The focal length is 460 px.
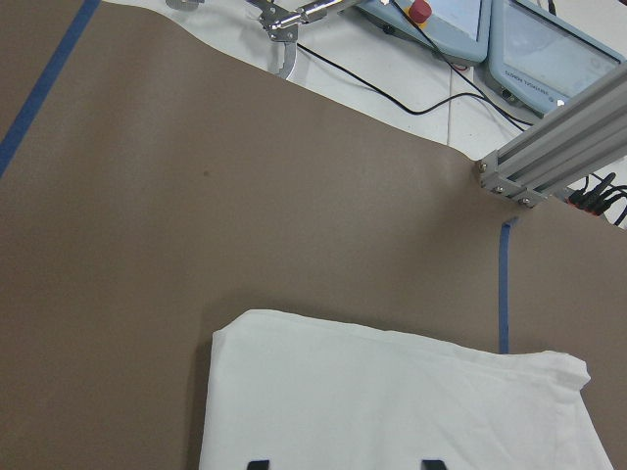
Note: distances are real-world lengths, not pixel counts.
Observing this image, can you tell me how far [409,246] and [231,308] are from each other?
6.39 inches

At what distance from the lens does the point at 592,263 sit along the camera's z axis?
47.0 centimetres

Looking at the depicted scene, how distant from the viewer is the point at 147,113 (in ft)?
1.09

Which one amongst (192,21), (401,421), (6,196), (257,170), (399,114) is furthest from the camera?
(399,114)

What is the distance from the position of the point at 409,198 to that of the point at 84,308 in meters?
0.27

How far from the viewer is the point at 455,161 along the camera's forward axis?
44.0 cm

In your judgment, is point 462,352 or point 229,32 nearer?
point 462,352

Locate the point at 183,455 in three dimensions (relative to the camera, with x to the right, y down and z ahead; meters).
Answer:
(-0.076, 0.127, 0.265)

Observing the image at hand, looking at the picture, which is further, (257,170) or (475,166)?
(475,166)

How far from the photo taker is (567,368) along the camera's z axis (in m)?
0.41

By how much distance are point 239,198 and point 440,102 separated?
39.6 cm

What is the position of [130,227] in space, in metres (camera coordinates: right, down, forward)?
(-0.121, -0.007, 0.300)

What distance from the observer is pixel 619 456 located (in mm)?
392

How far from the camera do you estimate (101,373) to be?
0.26 m

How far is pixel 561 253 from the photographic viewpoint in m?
0.46

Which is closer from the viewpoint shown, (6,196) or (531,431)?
(6,196)

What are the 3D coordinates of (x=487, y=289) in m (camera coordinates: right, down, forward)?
(0.153, 0.046, 0.402)

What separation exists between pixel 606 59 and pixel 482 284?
0.63 m

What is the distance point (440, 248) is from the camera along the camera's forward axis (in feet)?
1.30

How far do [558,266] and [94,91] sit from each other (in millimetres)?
437

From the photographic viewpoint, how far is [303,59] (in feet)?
1.81

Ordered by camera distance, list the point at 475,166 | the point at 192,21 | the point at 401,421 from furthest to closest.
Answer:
the point at 192,21
the point at 475,166
the point at 401,421

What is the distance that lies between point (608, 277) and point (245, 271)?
387 mm
